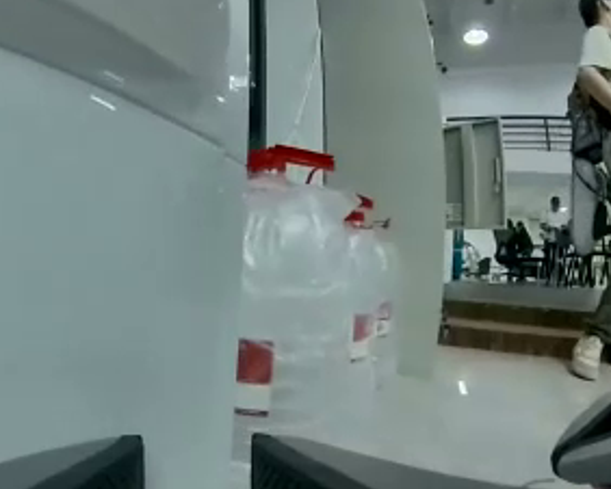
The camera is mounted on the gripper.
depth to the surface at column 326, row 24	1.277 meters
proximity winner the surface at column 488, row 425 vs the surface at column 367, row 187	the surface at column 488, row 425
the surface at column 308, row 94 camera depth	1.283 meters
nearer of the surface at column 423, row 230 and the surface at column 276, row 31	the surface at column 423, row 230
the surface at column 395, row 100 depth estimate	1.179 meters
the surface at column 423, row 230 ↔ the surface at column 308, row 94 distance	0.670 meters
